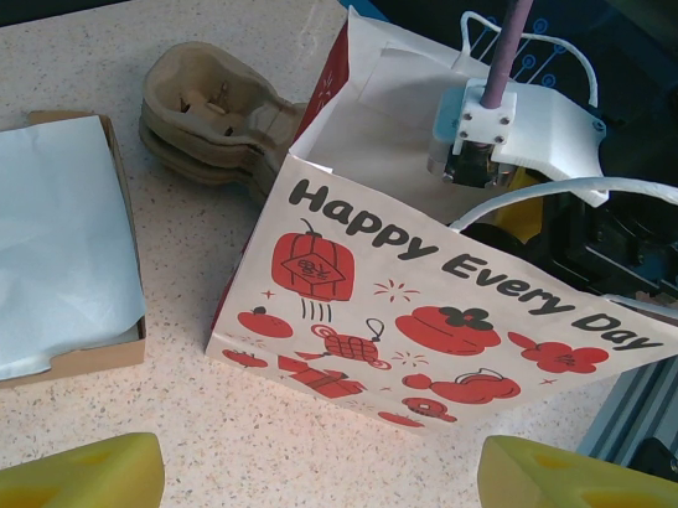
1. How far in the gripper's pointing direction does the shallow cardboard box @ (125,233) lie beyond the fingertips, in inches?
11.4 in
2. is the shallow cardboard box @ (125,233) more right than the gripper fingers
Nope
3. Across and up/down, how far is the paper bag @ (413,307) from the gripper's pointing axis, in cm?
Right 4.8 cm; down 5.5 cm
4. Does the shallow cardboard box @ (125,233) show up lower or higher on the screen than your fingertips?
Higher
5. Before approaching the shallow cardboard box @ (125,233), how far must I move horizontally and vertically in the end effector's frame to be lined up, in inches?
Left 6.2 in; down 2.6 in
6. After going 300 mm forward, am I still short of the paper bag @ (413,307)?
Nope
